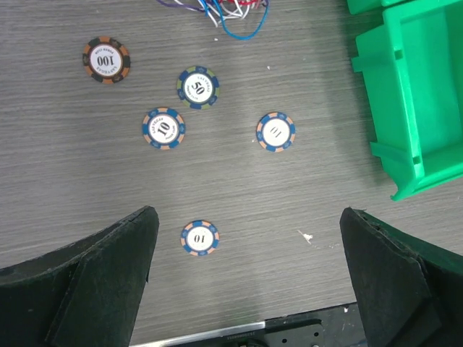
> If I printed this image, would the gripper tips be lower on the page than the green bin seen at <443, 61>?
yes
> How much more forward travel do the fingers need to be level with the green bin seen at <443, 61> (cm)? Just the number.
22.2
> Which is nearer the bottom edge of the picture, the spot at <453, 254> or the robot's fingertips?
the spot at <453, 254>
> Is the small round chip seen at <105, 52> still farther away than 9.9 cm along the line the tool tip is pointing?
yes
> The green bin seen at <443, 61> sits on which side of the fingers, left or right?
right
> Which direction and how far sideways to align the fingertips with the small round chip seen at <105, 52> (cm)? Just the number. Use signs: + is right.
-13.5
